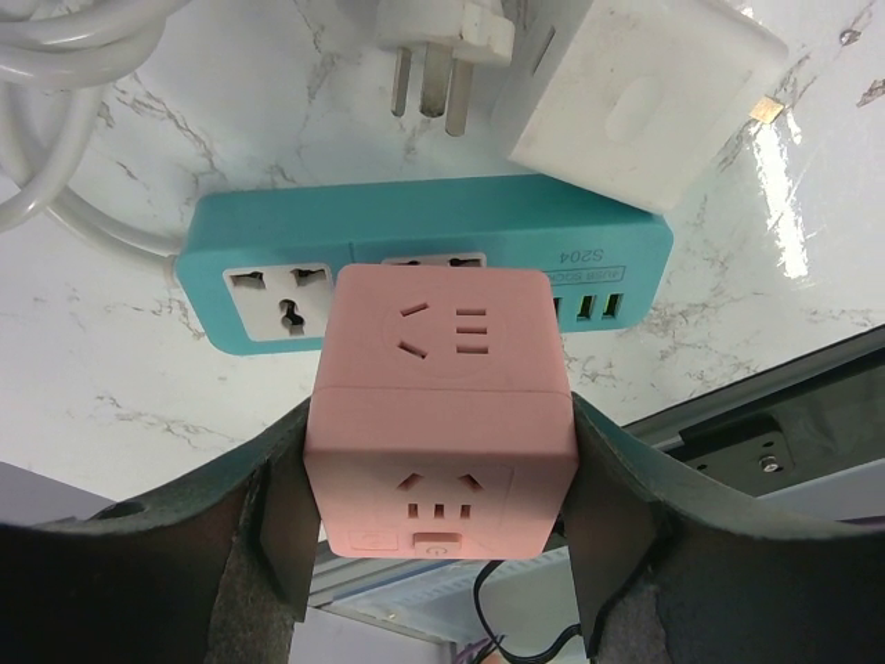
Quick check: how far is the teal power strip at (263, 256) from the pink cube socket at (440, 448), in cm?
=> 9.2
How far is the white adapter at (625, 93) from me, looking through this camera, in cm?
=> 13.5
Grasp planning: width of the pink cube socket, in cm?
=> 5.6
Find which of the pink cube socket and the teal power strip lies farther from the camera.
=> teal power strip
